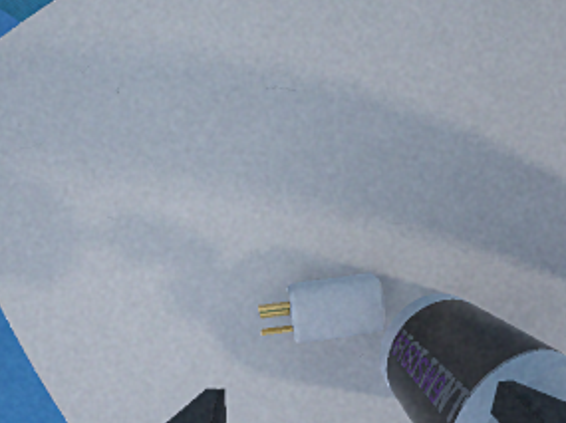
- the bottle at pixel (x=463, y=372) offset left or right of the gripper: right by 2 inches
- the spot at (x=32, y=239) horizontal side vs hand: left
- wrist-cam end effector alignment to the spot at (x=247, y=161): left by 2 inches, then up by 3 inches
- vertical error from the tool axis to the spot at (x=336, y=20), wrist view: up by 6 inches
